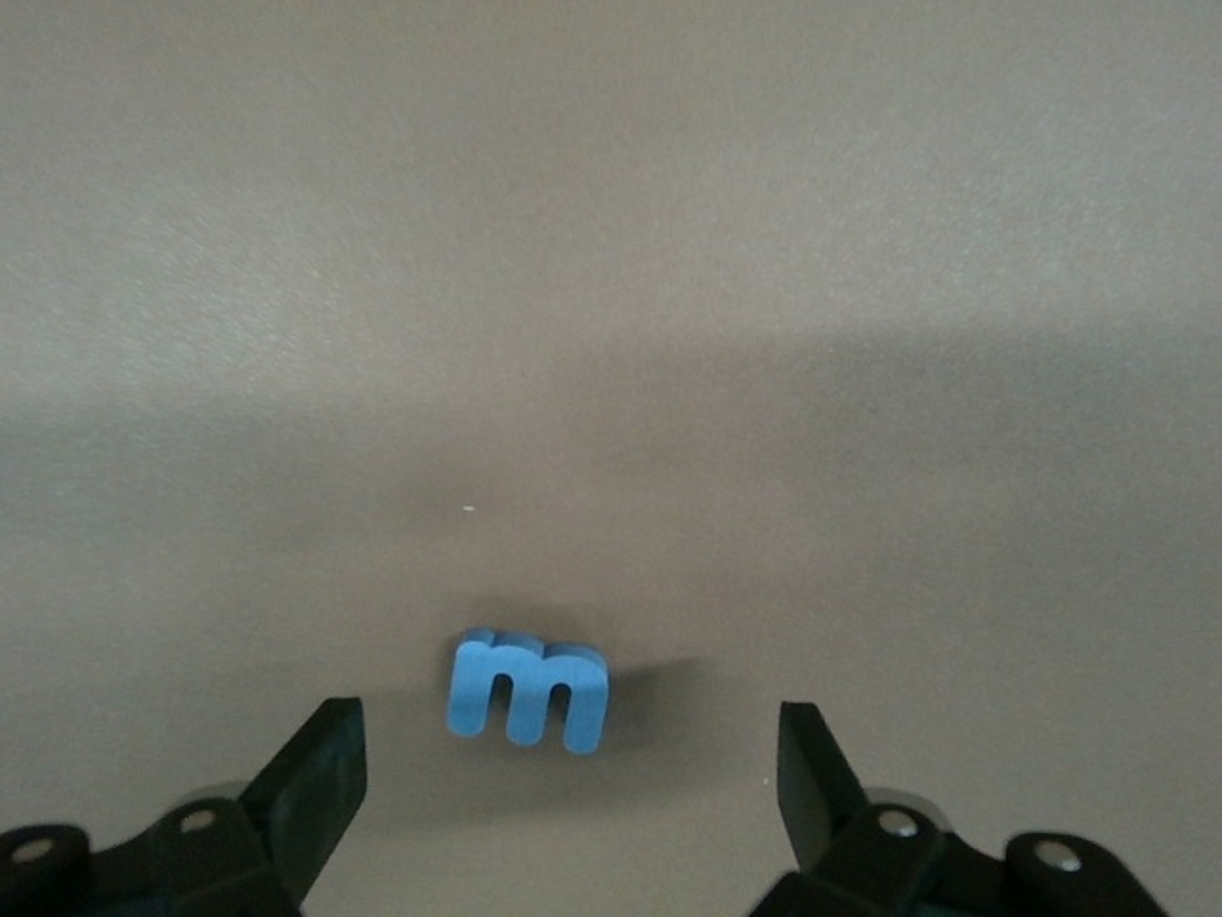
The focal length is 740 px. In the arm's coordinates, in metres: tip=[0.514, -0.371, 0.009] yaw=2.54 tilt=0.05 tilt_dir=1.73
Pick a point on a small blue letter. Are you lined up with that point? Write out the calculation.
Small blue letter: pixel (537, 667)
Spot straight below the gripper: (571, 729)
Offset right in the picture ≈ -0.007 m
Offset up in the picture ≈ 0.016 m
Picture right, in the arm's axes = (cos(yaw), sin(yaw)) = (cos(2.54), sin(2.54)) = (-0.824, 0.566)
Picture up, in the arm's axes = (-sin(yaw), cos(yaw)) = (-0.566, -0.824)
Move = offset right * picture right + offset up * picture up = -0.007 * (-0.824, 0.566) + 0.016 * (-0.566, -0.824) = (-0.003, -0.017) m
Target = tip + move = (0.514, -0.371) + (-0.003, -0.017) = (0.511, -0.388) m
Length of the move = sqrt((-0.003)^2 + (-0.017)^2) = 0.017 m
Lined up (within 0.02 m)? 0.017 < 0.02, so yes
